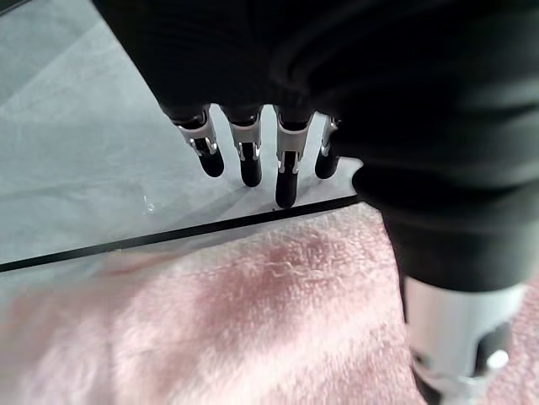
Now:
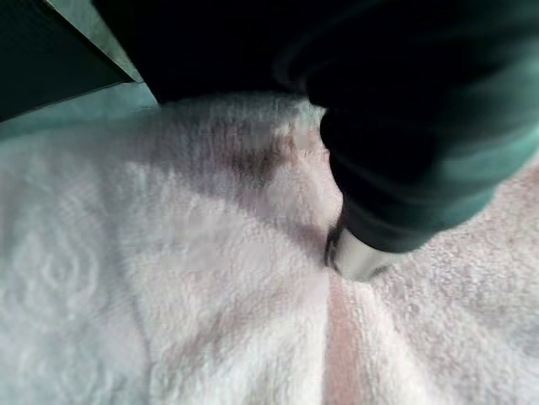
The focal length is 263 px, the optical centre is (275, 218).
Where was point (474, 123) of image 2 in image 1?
on the gripper
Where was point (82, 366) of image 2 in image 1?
out of view
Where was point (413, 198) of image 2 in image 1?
on the gripper
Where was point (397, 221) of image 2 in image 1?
on the gripper
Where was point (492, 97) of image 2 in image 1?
on the gripper
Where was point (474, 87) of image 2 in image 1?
on the gripper
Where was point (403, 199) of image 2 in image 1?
on the gripper
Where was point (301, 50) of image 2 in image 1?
on the gripper
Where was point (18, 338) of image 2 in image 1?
out of view
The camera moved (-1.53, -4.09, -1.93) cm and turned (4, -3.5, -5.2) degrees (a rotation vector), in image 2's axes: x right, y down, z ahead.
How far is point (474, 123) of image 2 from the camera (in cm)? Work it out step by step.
In image 1: it moves with the camera, so can't triangulate
Estimated depth ≈ 4.6 cm
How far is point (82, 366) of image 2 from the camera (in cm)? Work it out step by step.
In image 1: out of view, so can't triangulate
Estimated depth ≈ 11.8 cm
